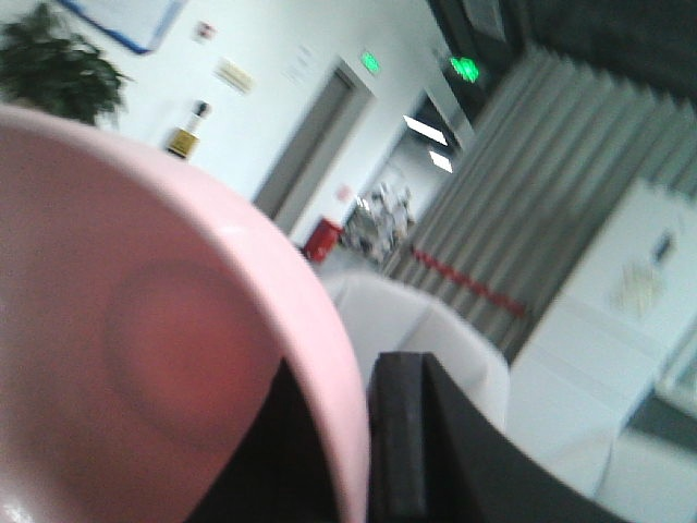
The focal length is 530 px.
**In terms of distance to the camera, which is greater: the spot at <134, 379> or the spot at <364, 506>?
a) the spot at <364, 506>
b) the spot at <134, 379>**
b) the spot at <134, 379>

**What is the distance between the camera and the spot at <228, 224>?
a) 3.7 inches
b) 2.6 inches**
a) 3.7 inches

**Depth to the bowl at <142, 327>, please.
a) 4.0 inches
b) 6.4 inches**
b) 6.4 inches

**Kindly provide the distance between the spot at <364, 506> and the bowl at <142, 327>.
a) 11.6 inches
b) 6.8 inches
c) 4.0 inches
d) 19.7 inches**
c) 4.0 inches

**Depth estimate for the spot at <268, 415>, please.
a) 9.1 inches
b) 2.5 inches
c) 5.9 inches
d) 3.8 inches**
d) 3.8 inches

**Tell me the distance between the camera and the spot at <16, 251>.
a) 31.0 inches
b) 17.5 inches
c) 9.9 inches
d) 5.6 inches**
d) 5.6 inches

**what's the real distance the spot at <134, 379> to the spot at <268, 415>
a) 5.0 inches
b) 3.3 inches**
b) 3.3 inches

